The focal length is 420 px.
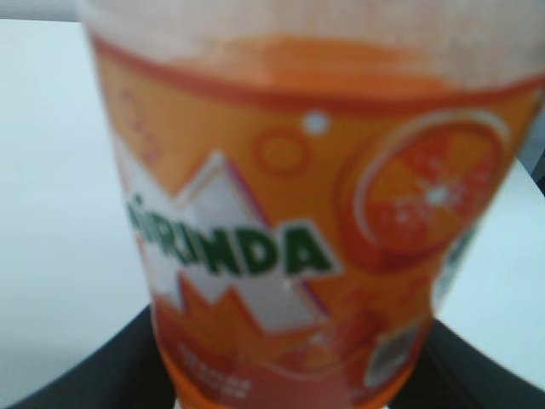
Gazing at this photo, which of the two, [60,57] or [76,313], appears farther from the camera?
[60,57]

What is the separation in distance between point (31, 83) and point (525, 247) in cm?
38.8

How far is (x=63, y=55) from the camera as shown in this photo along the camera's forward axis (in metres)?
0.404

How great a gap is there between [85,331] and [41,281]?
0.041 metres

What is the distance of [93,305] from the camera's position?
198 millimetres

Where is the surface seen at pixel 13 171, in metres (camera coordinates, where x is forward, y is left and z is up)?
(0.270, 0.165, 0.012)

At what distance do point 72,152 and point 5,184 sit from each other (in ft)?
0.149

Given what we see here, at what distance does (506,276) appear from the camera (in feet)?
0.735

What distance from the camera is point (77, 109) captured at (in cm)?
33.2

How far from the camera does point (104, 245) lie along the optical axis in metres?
0.227

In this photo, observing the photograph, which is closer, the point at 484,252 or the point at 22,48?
the point at 484,252

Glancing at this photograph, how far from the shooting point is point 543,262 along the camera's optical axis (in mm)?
232

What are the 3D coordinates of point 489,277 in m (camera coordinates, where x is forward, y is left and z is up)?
(0.223, -0.114, -0.046)

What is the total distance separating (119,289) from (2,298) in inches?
2.03

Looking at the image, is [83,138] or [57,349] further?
[83,138]

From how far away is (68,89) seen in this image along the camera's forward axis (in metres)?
0.355

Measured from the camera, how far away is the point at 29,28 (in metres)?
0.448
